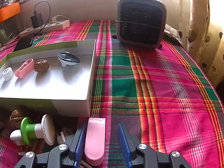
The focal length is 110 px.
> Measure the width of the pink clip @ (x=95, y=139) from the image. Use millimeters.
17 millimeters
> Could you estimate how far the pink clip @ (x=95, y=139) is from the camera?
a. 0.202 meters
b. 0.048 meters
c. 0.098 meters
c
